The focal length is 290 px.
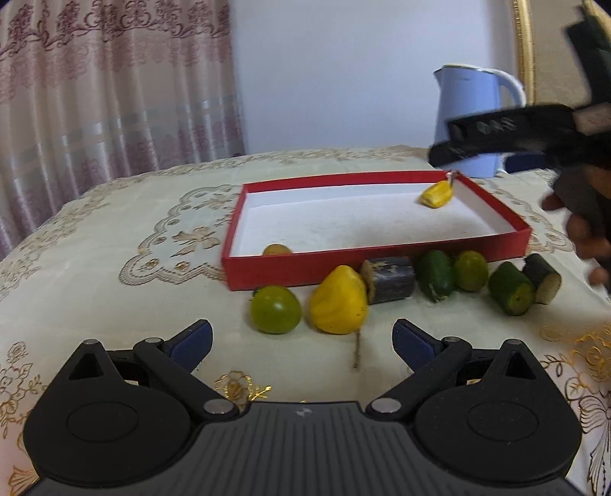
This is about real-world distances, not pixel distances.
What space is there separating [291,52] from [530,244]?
4.121ft

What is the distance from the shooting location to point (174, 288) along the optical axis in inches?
9.69

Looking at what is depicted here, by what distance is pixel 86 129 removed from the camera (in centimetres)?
66.4

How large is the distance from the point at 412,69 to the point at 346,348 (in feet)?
4.140

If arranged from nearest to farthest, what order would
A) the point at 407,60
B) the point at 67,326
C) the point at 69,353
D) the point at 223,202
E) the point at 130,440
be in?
the point at 130,440, the point at 69,353, the point at 67,326, the point at 223,202, the point at 407,60

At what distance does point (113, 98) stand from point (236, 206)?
87.3 cm

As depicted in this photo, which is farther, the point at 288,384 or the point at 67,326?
the point at 67,326

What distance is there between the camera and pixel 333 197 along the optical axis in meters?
0.390

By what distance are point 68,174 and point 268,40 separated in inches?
40.48

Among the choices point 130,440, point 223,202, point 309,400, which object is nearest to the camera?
point 130,440

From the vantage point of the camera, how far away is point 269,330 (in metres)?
0.189

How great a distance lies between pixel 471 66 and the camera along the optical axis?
15.42 inches

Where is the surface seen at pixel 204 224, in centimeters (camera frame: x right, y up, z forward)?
(-13.0, 3.9, 36.0)

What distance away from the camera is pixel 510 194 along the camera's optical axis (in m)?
0.408

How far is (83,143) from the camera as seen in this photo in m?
0.679

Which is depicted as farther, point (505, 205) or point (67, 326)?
point (505, 205)

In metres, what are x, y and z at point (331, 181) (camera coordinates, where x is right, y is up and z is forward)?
(0.039, 0.100, 0.385)

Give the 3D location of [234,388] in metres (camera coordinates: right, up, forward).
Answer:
(-0.042, -0.082, 0.156)

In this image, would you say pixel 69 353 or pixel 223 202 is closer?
pixel 69 353

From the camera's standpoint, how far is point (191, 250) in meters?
0.303

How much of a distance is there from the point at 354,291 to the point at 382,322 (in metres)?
0.038

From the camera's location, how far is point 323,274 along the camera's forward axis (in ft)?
0.762

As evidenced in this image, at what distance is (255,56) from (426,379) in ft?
4.752
